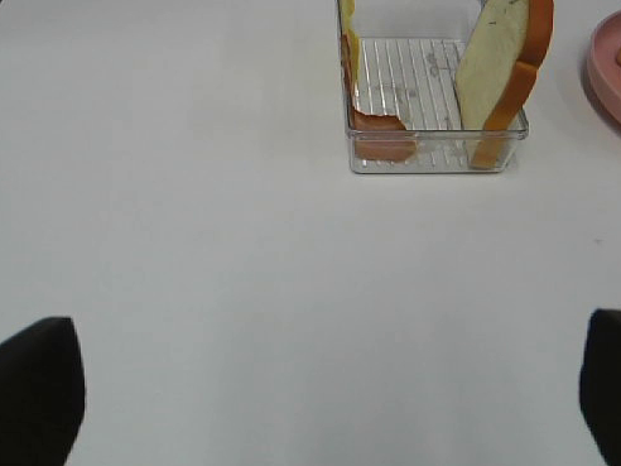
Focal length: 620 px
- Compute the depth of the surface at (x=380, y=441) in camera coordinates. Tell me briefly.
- Depth: 13.8 inches.
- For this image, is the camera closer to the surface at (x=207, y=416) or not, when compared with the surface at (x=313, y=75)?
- yes
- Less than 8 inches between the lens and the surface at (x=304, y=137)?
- no
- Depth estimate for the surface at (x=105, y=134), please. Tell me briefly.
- Looks like 19.3 inches.
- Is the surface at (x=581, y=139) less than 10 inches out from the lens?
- no
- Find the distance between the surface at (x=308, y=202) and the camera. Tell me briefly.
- Looks like 18.0 inches.
